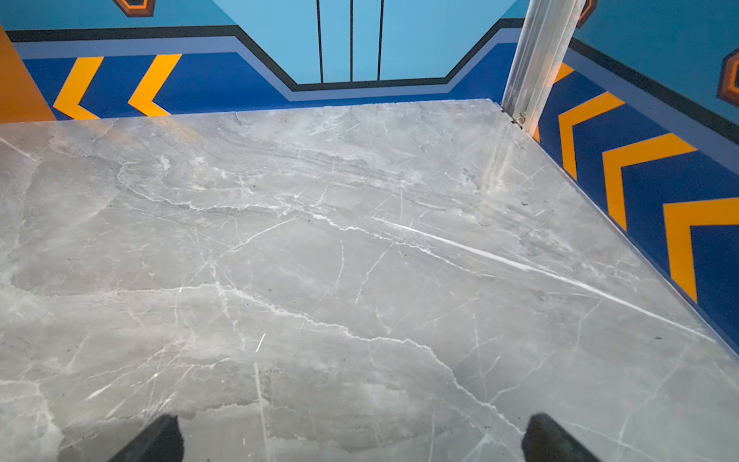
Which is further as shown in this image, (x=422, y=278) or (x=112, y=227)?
(x=112, y=227)

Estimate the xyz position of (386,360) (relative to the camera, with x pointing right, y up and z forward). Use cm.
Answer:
(0.9, -7.0, 19.4)

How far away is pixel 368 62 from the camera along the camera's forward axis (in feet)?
1.39

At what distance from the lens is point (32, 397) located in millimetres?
170

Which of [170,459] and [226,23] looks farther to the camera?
[226,23]

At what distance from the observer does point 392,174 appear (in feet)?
1.06

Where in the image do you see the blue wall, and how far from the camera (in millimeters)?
[723,238], 270 millimeters

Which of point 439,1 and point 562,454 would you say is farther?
point 439,1

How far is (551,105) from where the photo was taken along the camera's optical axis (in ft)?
1.45

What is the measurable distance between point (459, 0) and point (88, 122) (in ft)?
1.45

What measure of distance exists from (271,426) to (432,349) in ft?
0.32

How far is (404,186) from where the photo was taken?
0.31 metres

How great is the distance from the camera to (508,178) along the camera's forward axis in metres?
0.32

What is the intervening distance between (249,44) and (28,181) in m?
0.25

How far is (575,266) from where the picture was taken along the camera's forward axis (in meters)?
0.25

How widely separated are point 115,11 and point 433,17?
344 mm

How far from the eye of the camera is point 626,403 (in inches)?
7.27

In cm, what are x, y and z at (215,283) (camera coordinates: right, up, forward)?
(-10.5, -3.3, 22.6)
